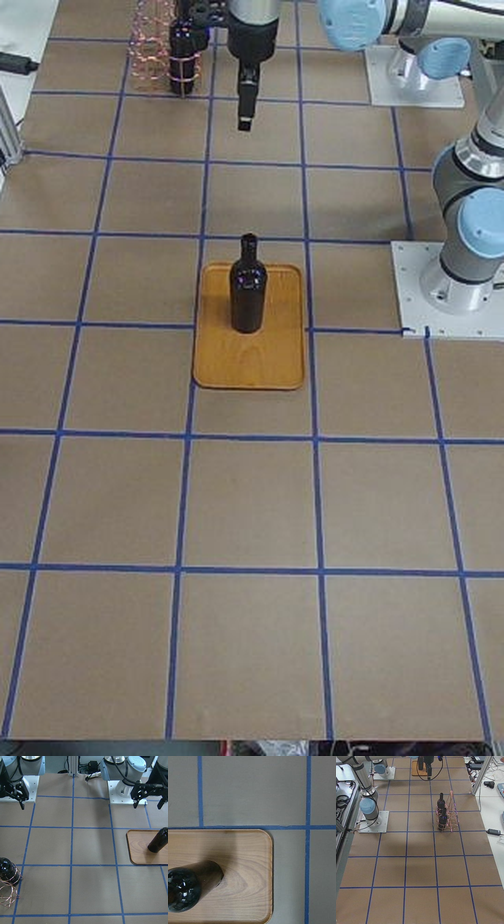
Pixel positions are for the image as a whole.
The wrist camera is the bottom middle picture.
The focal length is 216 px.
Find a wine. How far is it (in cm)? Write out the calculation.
Location: (177, 889)
Endpoints: (169, 869), (180, 912)
Size in the image = √((180 - 169)² + (912 - 869)²) = 44 px
True size ≈ 7.0 cm
Distance = focal length · true size / size in the image = 216 · 7.0 / 44 = 34.4 cm
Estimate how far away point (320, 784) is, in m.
0.48
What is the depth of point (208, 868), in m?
0.43
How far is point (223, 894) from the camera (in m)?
0.51
